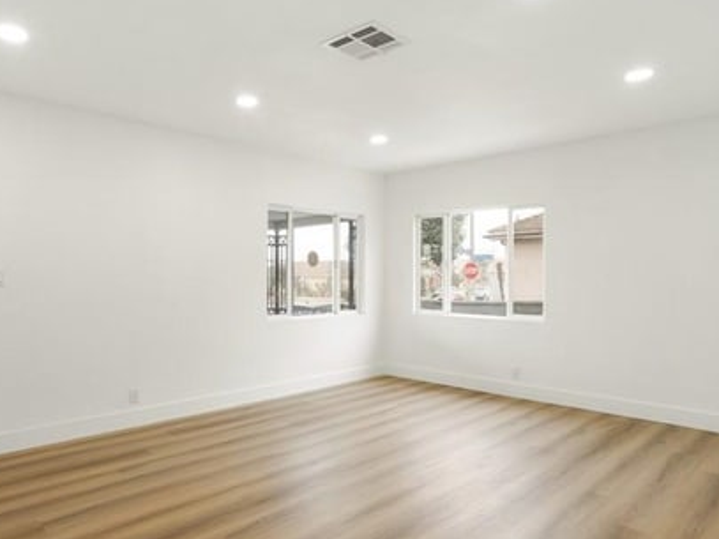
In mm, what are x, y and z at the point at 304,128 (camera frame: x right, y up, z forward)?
(-554, 1369, 5001)

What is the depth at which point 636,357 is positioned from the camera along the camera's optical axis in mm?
5505

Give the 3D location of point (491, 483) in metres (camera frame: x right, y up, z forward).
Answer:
(0.85, -1.42, 3.63)

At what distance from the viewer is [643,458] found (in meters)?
4.28

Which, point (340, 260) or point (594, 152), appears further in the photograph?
point (340, 260)

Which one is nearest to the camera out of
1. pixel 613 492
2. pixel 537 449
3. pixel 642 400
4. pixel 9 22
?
pixel 9 22

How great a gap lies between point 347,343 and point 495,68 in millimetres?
4011

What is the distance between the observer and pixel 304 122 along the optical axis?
15.8 ft

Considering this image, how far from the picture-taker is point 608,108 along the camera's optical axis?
481cm

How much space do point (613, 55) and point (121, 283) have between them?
4136 millimetres

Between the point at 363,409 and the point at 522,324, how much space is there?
6.85 ft

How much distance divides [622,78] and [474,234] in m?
2.87

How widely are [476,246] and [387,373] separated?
209cm

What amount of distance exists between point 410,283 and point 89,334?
4194mm

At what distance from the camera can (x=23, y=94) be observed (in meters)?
3.77

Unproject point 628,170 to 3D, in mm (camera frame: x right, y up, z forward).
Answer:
(2587, 975, 5560)

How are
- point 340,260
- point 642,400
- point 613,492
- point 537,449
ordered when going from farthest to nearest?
1. point 340,260
2. point 642,400
3. point 537,449
4. point 613,492

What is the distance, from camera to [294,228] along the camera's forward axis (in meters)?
6.32

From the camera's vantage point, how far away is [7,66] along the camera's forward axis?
10.6 ft

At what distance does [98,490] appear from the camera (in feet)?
10.2

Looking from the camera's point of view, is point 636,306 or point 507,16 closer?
point 507,16

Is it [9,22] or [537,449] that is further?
[537,449]

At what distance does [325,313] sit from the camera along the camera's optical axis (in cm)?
663
